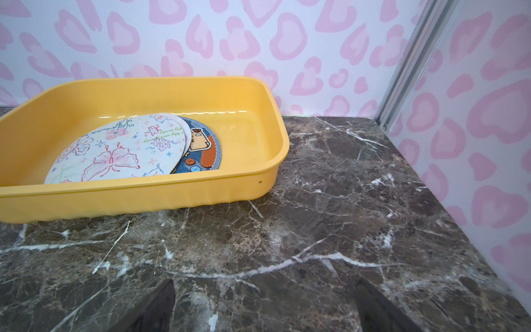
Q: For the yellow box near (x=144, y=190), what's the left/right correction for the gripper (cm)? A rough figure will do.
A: Left 12cm
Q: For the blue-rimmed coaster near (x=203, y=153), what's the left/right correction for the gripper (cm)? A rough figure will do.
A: Left 10cm
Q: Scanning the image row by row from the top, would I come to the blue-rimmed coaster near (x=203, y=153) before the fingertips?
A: Yes
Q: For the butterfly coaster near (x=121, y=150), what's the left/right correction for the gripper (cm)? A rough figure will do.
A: Left 21cm
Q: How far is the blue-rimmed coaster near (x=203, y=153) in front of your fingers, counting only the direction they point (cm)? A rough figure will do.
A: 20cm
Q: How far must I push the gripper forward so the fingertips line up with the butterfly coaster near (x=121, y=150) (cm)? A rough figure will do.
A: 19cm
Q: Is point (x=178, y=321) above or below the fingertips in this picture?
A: Below
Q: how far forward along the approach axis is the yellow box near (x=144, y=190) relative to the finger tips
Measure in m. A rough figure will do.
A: 0.09m
